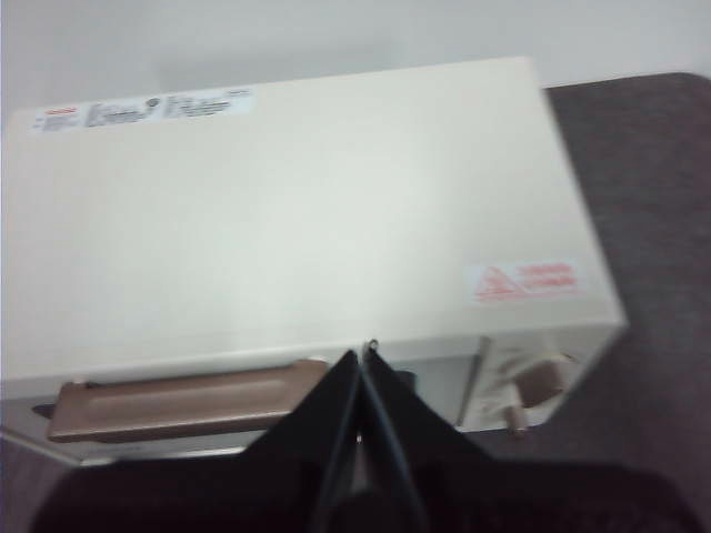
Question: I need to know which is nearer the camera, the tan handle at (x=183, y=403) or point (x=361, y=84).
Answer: tan handle at (x=183, y=403)

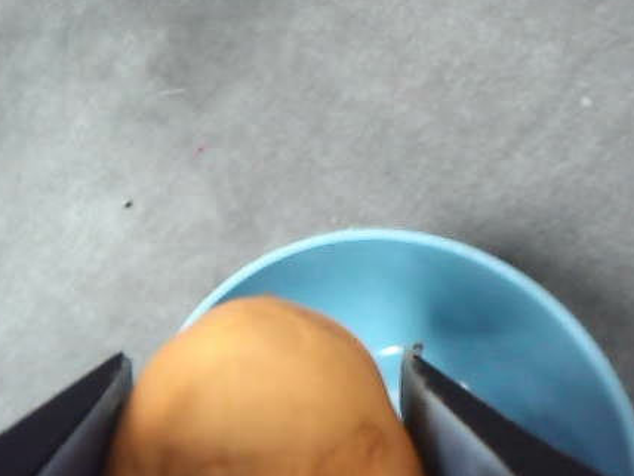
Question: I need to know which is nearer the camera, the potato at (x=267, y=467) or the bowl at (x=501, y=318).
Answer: potato

